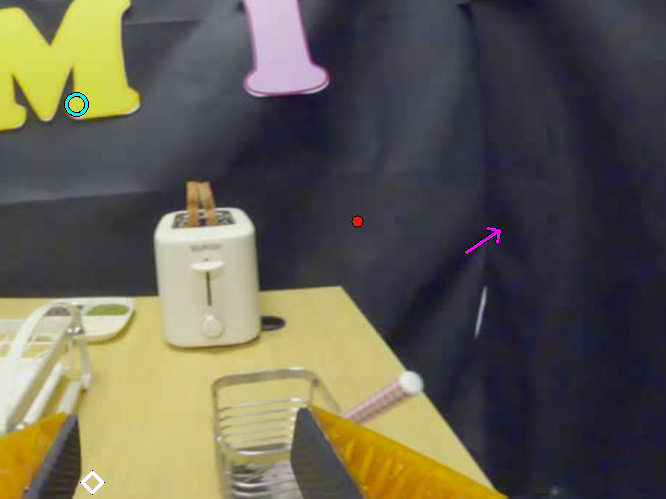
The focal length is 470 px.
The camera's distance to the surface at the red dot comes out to 0.947 m.
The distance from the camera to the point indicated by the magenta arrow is 0.946 m.
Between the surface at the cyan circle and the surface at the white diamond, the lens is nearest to the surface at the white diamond.
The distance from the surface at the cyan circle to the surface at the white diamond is 0.777 m.
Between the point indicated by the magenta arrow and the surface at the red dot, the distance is 0.306 m.
